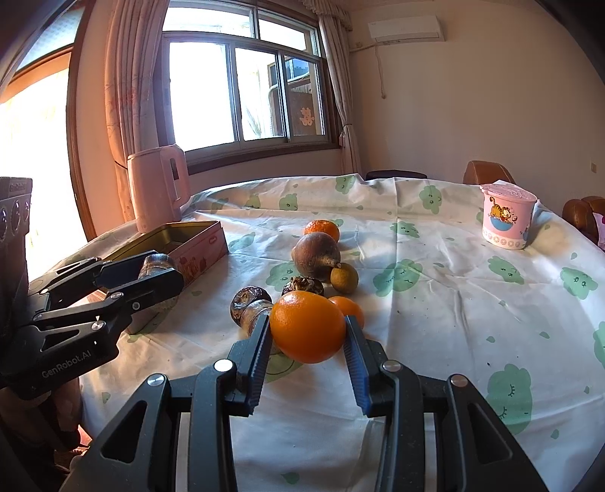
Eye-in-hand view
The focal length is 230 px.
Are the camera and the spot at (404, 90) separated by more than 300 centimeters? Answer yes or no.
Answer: no
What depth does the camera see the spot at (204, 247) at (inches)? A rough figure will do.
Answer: approx. 11 inches
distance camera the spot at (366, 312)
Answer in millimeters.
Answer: approx. 186 millimeters
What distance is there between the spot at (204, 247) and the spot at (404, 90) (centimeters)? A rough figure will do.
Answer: approx. 258 centimeters
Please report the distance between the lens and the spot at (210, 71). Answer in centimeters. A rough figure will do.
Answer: approx. 111 centimeters
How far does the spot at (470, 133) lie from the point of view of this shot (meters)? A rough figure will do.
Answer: approx. 1.57 meters
